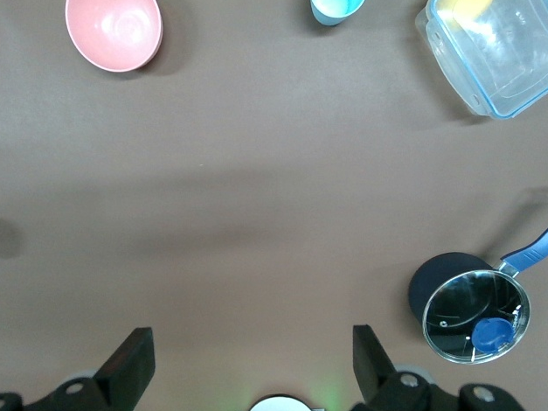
Operator: Tell me the distance from the viewpoint to the spot at (92, 360).
[A] 68.0 centimeters [B] 97.2 centimeters
Robot: A
Operator: Based on this photo, what's the distance between the spot at (488, 208) and the spot at (266, 237)?
[A] 20.6 centimeters [B] 137.0 centimeters [C] 38.8 centimeters [D] 72.9 centimeters
Robot: C
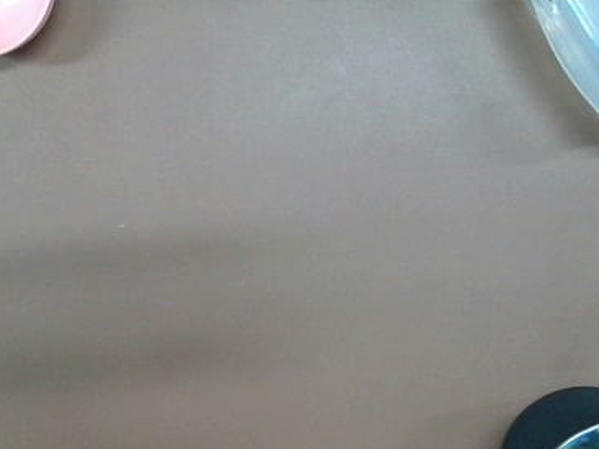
Operator: Tell me the distance from the viewpoint to the spot at (141, 67).
[A] 18.3 centimeters [B] 56.5 centimeters [C] 32.2 centimeters
Robot: B
Operator: Based on this photo, what's the distance between the spot at (496, 263) and the spot at (500, 262)?
Robot: 0.3 centimeters
